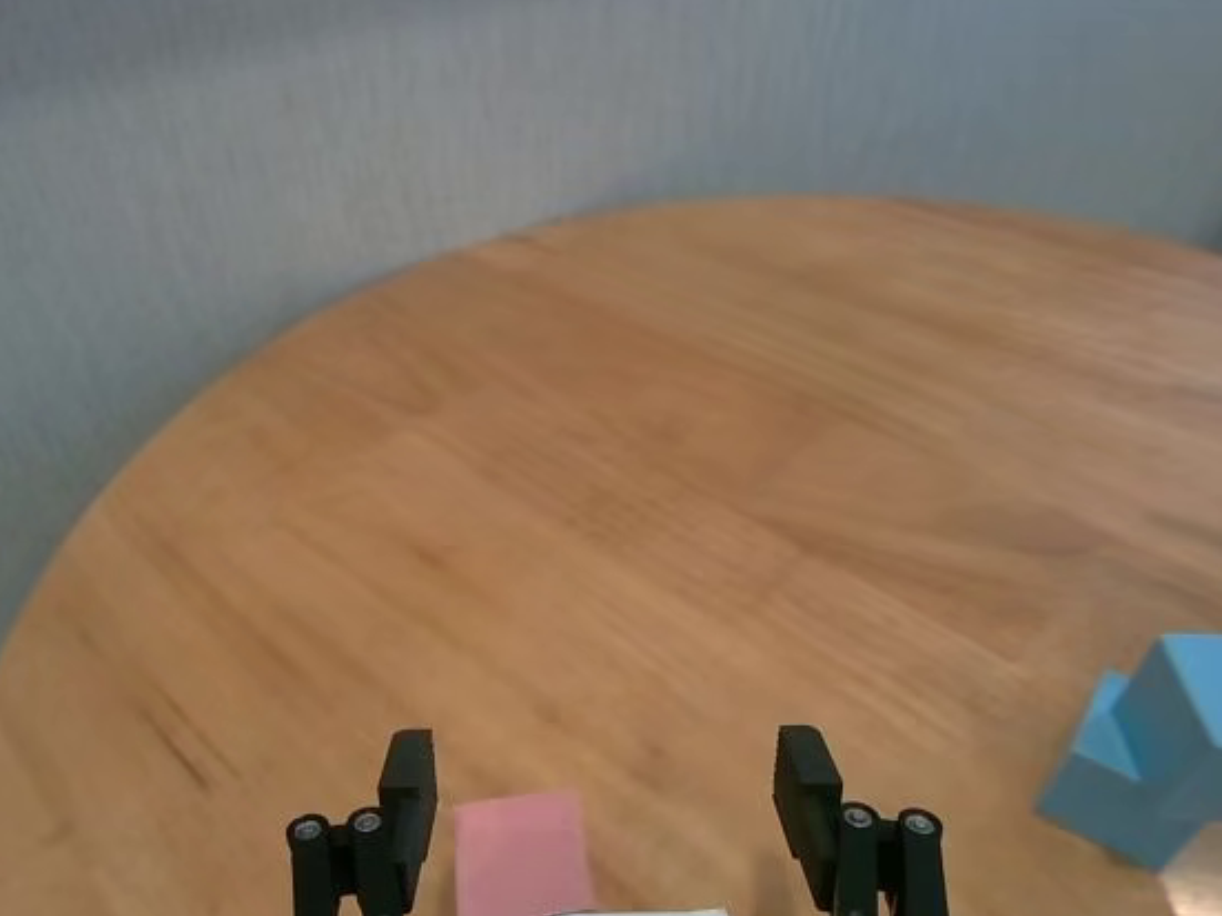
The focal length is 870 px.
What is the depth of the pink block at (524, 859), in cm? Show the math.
Physical size ≈ 2.9 cm
Opposite edges: (457, 869), (584, 851)
Size in the image = √((584 − 457)² + (869 − 851)²) = 128 px
Depth = focal length × physical size / size in the image = 870 × 2.9 / 128 = 19.7 cm
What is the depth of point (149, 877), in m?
0.230
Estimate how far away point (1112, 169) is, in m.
0.787
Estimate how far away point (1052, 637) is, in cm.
26.9
